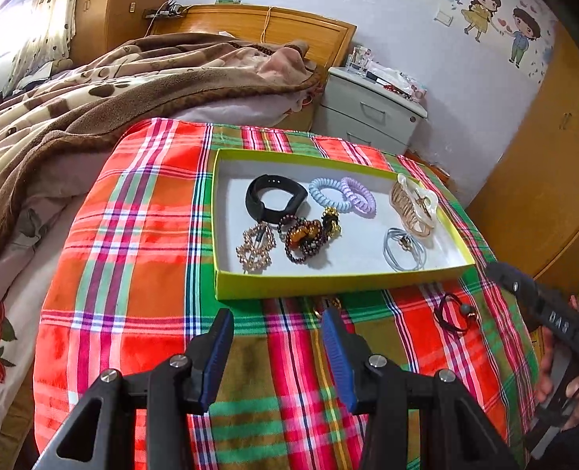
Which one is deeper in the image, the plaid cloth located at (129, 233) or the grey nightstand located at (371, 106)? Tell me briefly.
That would be the grey nightstand.

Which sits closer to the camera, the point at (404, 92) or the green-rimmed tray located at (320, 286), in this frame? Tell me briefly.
That would be the green-rimmed tray located at (320, 286).

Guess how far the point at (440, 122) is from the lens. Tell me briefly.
Close to 104.2 cm.

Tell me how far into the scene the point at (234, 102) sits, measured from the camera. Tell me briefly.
It's roughly 49.0 cm from the lens.

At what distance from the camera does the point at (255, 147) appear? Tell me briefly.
Its depth is about 29.9 cm.

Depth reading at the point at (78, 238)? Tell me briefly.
14.8 cm or so.

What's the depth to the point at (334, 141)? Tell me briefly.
The depth is 37.3 cm.

